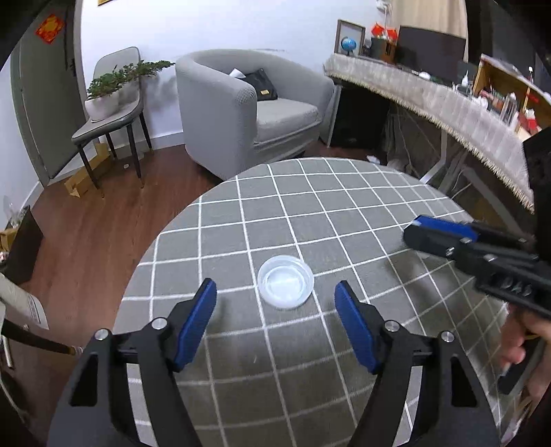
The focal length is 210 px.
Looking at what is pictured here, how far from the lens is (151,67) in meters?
0.76

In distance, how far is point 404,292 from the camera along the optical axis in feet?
0.49

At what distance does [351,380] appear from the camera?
4.15 inches

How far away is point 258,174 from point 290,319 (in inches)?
6.51

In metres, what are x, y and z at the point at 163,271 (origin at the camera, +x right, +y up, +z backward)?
(-0.088, -0.035, -0.150)

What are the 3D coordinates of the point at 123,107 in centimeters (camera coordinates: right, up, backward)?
(-86.6, 69.8, -84.1)

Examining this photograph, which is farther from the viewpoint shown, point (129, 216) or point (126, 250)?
point (129, 216)

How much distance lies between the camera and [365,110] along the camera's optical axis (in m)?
1.23

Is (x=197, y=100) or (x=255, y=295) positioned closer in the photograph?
(x=255, y=295)

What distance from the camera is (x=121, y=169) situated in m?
1.15

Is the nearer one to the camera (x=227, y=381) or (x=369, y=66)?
(x=227, y=381)

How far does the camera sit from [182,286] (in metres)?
0.14

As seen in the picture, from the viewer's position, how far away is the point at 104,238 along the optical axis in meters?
0.77

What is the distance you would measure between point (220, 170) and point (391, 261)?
820mm

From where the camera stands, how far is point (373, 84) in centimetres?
86.7

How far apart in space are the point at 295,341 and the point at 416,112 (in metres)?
1.02

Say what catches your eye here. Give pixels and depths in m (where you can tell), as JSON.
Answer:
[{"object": "clear round lid", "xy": [286, 281]}, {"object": "chair", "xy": [112, 120], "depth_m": 0.717}, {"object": "black bag", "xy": [260, 84], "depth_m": 0.997}, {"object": "table", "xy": [310, 206], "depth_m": 0.211}, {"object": "grey armchair", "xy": [241, 107], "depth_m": 0.603}, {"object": "potted plant", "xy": [117, 86]}]

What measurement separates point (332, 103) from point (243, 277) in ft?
4.68
